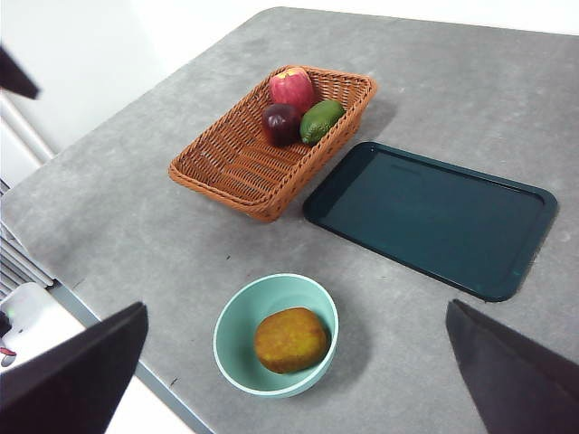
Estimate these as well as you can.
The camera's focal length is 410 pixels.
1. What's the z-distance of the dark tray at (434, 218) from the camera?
Approximately 48.4 cm.
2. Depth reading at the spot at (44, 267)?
Its depth is about 58.3 cm.
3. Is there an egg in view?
No
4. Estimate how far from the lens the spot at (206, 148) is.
Looks like 60.0 cm.
